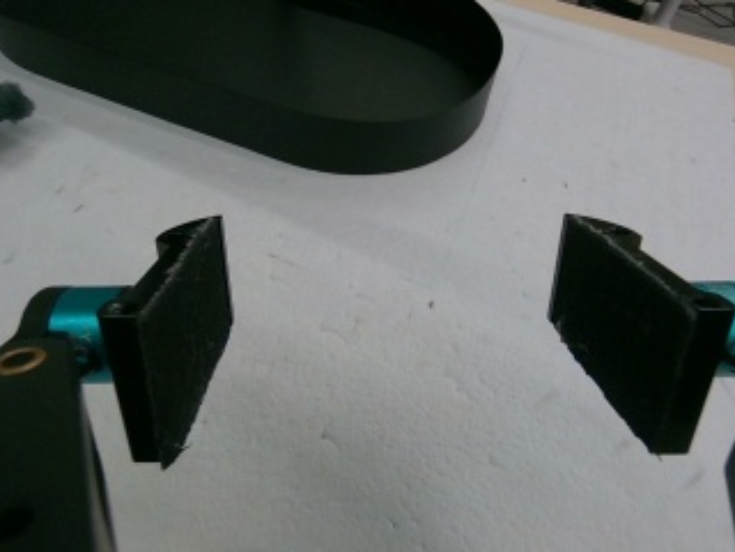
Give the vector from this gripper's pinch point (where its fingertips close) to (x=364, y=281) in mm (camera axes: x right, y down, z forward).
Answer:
(-6, -4, 81)

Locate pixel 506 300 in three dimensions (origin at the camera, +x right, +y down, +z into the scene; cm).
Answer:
(5.4, 0.9, 19.5)

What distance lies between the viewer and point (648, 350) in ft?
0.269

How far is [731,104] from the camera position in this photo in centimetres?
29.6

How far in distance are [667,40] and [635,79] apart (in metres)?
0.096

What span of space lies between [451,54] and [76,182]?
0.693ft

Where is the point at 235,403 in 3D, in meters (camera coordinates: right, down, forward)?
(-0.043, 0.041, 0.160)

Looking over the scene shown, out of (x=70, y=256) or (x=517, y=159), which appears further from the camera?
(x=517, y=159)

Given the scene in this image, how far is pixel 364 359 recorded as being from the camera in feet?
0.570

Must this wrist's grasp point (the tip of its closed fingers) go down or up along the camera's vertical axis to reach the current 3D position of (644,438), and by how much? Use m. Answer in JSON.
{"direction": "down", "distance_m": 0.020}

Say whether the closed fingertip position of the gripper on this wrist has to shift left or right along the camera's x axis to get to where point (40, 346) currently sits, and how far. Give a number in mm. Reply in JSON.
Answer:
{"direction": "left", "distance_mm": 52}

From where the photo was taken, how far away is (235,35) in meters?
0.290

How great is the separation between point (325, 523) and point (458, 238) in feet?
0.402

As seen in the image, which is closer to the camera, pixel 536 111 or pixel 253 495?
pixel 253 495

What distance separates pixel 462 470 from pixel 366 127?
0.137m

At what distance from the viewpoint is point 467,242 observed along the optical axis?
0.211m

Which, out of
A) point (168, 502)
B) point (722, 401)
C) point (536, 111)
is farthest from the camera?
point (536, 111)

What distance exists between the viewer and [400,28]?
0.999ft

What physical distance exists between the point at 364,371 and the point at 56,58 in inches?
8.50

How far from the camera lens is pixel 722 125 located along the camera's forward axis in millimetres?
283

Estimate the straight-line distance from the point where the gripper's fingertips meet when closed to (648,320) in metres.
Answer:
0.051

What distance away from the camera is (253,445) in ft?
0.500

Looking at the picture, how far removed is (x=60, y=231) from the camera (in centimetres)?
19.4

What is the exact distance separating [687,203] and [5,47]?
34.8 cm

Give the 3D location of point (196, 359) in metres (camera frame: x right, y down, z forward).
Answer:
(-0.031, 0.015, 0.090)

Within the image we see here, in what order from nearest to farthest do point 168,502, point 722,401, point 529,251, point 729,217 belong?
point 168,502, point 722,401, point 529,251, point 729,217
